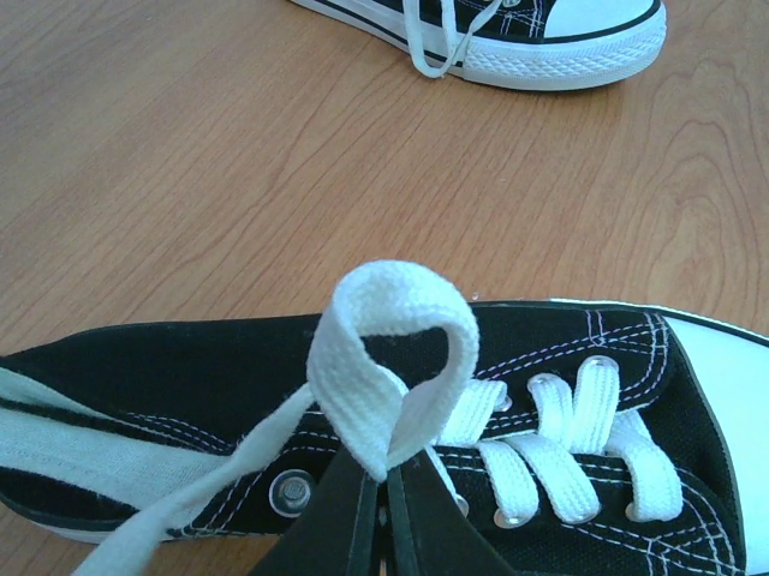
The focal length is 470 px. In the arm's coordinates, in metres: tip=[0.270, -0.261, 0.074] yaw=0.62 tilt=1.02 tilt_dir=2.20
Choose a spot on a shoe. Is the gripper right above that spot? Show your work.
Shoe: pixel (522, 45)
Spot straight below the gripper: (383, 459)
Gap right in the picture ≈ 0.071 m
Gap up in the picture ≈ 0.216 m
Picture right, in the arm's axes = (cos(yaw), sin(yaw)) = (cos(0.62), sin(0.62)) = (0.814, 0.581)
Picture up, in the arm's axes = (-sin(yaw), cos(yaw)) = (-0.581, 0.814)
Move = gap right * picture right + gap up * picture up = 0.071 * (0.814, 0.581) + 0.216 * (-0.581, 0.814) = (-0.068, 0.217) m
New position = tip + move = (0.270, -0.261) + (-0.068, 0.217) = (0.202, -0.044) m
Length of the move = sqrt((-0.068)^2 + 0.217^2) = 0.227 m
Lined up (within 0.02 m)? 0.227 >= 0.02, so no
